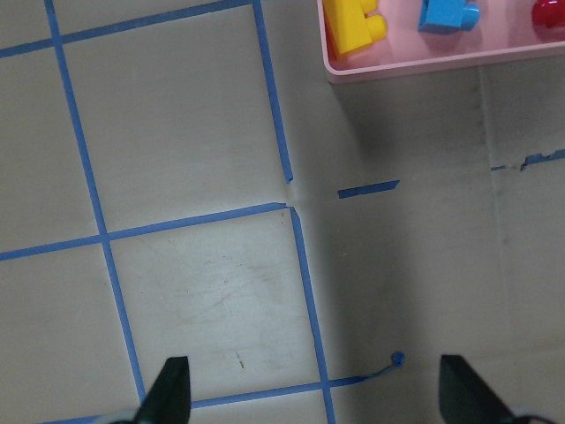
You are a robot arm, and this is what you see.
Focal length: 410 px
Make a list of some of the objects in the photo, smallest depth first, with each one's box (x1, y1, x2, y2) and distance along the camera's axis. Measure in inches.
1. yellow toy block: [323, 0, 387, 57], 17.0 in
2. pink plastic bin: [318, 0, 565, 84], 18.0 in

